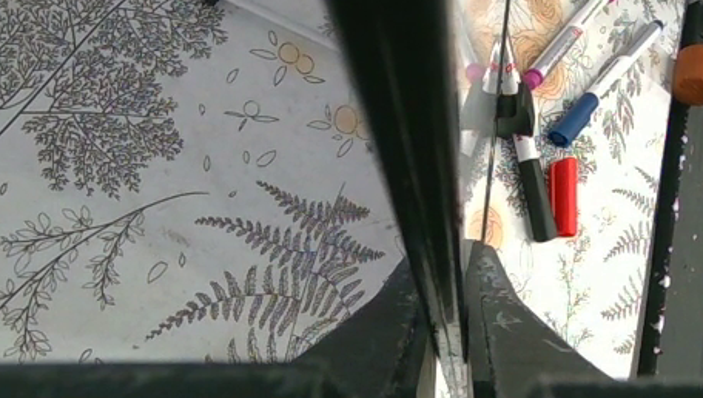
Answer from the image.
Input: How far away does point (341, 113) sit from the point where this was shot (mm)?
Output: Depth: 290 mm.
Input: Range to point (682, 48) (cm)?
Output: 42.3 cm.
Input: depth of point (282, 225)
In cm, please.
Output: 26.8 cm.
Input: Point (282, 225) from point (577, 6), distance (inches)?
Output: Somewhere around 9.2 in.
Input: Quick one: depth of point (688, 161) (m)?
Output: 0.398 m from the camera.
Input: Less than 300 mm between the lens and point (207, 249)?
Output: yes
